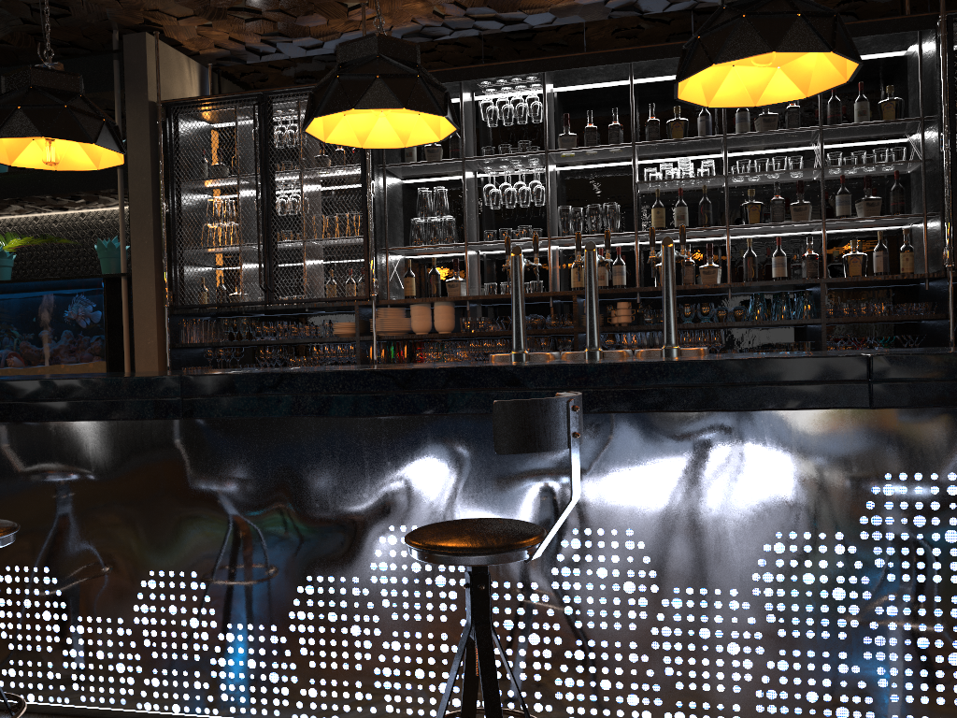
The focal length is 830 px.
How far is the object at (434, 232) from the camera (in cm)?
578.8
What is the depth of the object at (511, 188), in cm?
574.2
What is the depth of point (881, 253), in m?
5.109
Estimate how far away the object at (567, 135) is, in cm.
557.3
